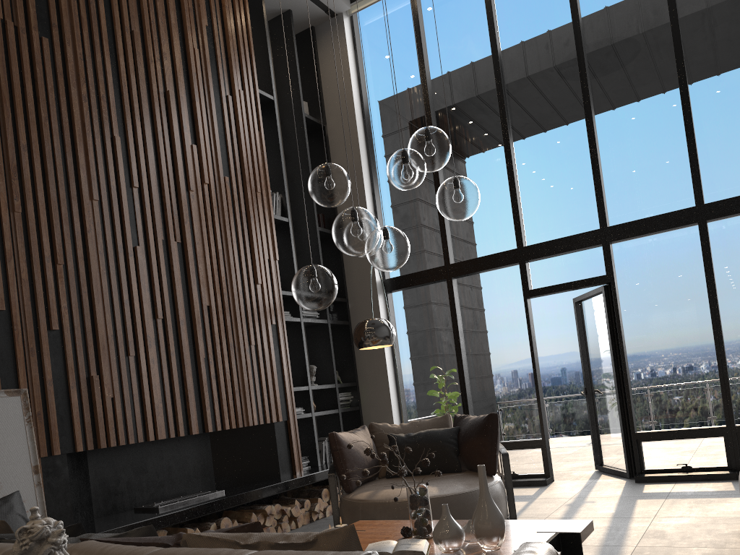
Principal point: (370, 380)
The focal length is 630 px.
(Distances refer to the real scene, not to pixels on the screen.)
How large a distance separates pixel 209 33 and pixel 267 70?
42.9 inches

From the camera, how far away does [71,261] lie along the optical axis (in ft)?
14.6

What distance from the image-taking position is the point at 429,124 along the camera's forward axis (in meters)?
7.22

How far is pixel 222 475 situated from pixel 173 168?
2.78 meters

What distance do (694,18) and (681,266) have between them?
2.29 meters

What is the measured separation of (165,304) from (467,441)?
106 inches

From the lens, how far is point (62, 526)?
54.6 inches

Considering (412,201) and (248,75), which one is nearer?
(248,75)

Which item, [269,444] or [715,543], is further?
[269,444]

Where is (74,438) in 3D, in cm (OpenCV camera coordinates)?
(-201, 39, 430)

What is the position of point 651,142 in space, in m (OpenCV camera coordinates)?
(2.72, -2.30, 6.12)

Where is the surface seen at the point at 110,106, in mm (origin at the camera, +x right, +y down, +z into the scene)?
(-2002, -2110, 4874)

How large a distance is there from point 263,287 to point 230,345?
786 millimetres

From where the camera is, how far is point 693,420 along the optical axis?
6028 mm

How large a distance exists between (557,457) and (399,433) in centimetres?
380

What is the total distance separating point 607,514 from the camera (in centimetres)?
493

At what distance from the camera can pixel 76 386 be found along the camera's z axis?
436 centimetres

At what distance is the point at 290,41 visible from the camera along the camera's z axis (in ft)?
24.3

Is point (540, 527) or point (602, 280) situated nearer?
point (540, 527)

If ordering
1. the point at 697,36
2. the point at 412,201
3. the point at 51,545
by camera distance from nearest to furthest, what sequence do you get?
the point at 51,545 < the point at 697,36 < the point at 412,201

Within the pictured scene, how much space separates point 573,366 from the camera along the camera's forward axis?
23705 millimetres

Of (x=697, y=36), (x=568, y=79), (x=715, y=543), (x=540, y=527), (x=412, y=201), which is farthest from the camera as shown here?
(x=412, y=201)

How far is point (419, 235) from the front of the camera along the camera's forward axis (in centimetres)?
747
